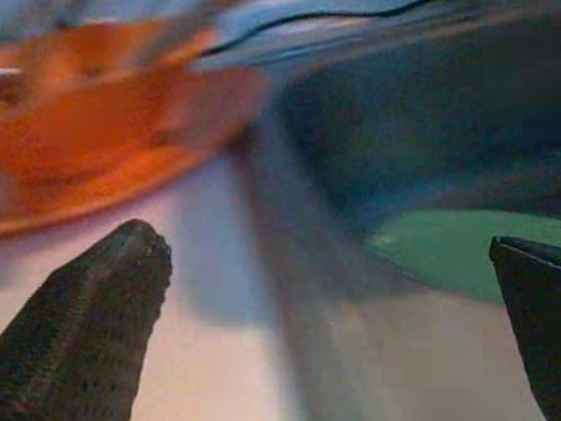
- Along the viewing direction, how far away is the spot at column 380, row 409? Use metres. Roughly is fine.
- Approximately 0.13 metres
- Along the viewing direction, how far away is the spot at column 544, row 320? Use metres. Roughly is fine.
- Approximately 0.08 metres
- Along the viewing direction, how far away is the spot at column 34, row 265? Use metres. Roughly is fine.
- Approximately 0.23 metres
